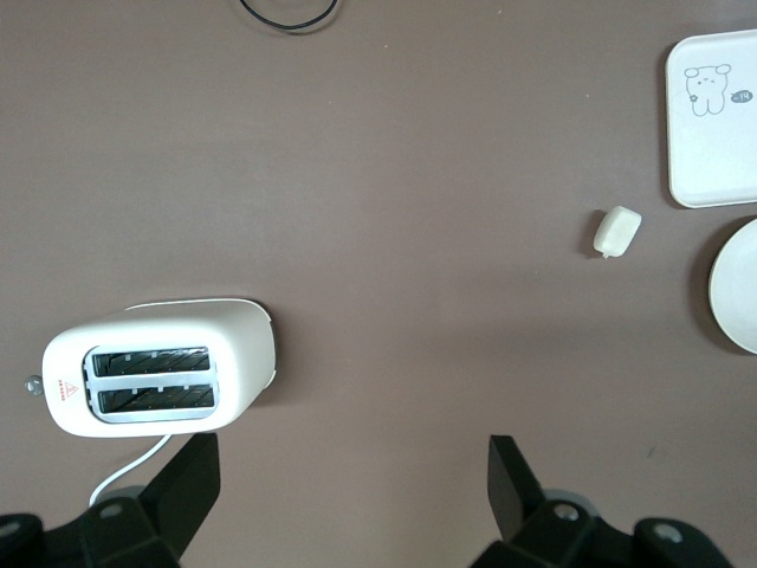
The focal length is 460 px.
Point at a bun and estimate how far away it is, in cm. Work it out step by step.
Pixel: (615, 231)
Endpoints: (603, 257), (627, 209)
Size in pixels = sqrt((627 - 603)^2 + (257 - 209)^2) = 54 px
Physical size: about 6.7 cm
Distance = focal length * physical size / size in pixels = 460 * 6.7 / 54 = 57.1 cm
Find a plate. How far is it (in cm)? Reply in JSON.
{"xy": [739, 289], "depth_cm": 63.0}
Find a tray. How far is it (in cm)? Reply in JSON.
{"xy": [715, 131], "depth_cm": 61.2}
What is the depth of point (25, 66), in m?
0.616
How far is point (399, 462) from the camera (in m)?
0.670
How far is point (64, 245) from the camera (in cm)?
64.2
